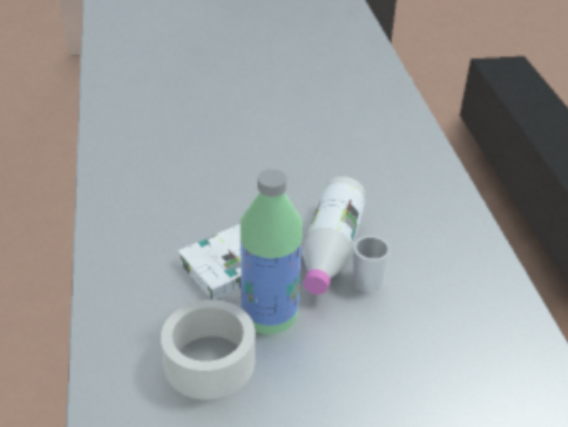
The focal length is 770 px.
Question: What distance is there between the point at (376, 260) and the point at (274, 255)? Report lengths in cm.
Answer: 15.3

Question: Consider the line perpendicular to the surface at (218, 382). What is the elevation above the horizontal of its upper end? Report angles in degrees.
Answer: 0

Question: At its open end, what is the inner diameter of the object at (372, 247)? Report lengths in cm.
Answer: 3.8

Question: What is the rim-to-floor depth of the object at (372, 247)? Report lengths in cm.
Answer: 5.5

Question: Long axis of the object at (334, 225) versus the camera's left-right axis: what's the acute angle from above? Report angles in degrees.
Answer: 75

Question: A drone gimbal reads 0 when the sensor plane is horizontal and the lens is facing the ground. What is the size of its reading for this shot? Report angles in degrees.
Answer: 50

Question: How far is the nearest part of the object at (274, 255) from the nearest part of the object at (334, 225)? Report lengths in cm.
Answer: 1.1

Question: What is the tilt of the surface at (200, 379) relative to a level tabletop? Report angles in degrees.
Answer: 90

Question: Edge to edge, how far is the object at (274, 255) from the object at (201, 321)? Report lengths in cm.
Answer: 1.6

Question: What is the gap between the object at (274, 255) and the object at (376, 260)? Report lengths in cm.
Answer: 7.8

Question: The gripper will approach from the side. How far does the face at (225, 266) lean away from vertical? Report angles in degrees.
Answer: 90

